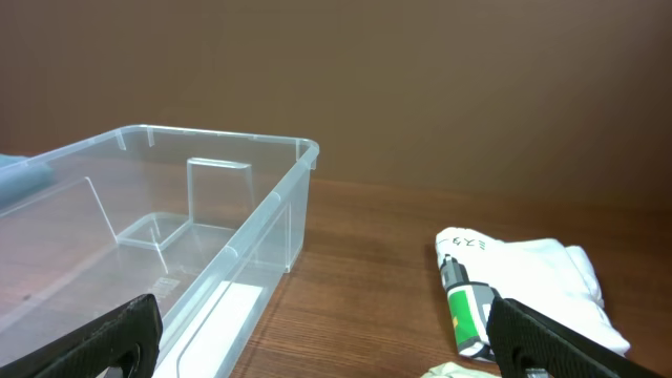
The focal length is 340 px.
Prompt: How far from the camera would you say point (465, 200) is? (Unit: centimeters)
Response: 57.5 cm

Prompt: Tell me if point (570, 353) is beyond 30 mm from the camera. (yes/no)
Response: yes

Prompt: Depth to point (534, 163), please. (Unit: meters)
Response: 0.544 m

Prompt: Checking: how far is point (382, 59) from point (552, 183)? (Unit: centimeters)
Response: 34.4 cm

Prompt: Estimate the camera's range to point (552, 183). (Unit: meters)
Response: 0.555 m

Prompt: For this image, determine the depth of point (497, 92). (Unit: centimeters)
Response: 50.6 cm

